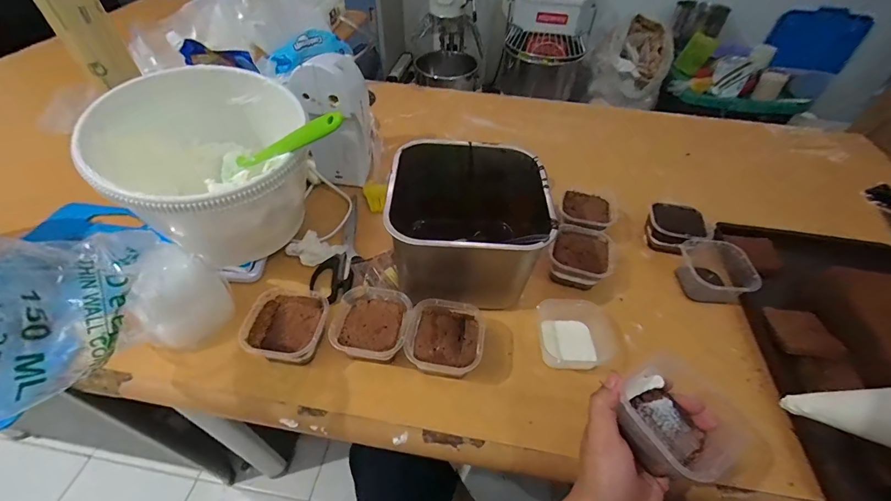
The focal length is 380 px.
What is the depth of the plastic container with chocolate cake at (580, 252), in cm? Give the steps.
Edges: (579, 226), (579, 289)
Actual size ≈ 8.1 cm
Size in pixels = 289 − 226 = 63 px
Depth = focal length × actual size / size in pixels = 380 × 8.1 / 63 = 48.9 cm
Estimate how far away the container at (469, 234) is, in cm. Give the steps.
Edges: (383, 223), (557, 223)
Actual size ≈ 21.1 cm
Size in pixels = 557 − 383 = 174 px
Depth = focal length × actual size / size in pixels = 380 × 21.1 / 174 = 46.1 cm
